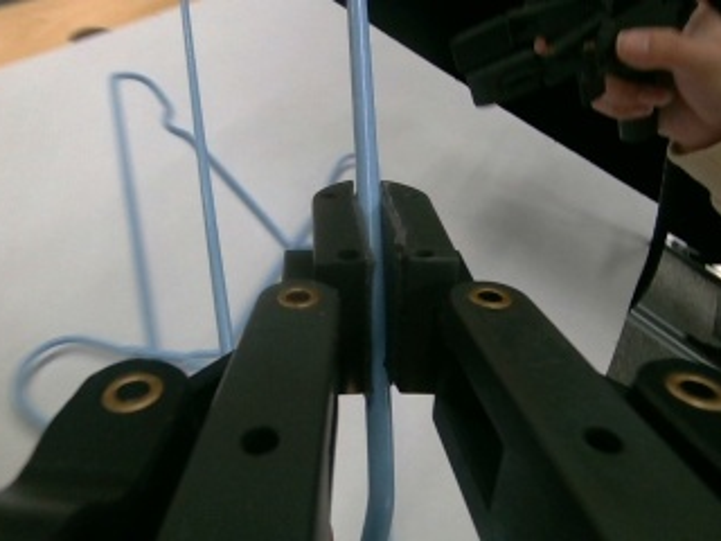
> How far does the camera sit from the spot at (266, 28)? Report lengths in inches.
The depth is 19.4 in.
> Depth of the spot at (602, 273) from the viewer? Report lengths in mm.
421 mm from the camera.
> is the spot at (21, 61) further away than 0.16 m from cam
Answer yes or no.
Yes.
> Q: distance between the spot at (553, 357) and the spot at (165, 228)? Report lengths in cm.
Looks like 30.3 cm.
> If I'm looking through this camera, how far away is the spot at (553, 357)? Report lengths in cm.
Estimated at 6.7 cm.
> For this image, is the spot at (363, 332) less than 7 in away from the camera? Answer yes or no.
Yes.
